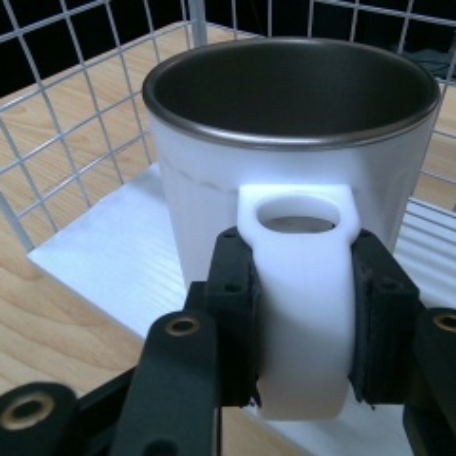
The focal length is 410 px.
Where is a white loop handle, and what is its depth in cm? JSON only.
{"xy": [318, 308], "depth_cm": 7.3}
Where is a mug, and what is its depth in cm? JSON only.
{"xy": [329, 166], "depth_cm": 8.1}
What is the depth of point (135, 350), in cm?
19.5
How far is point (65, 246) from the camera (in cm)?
22.3
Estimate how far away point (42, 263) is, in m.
0.21
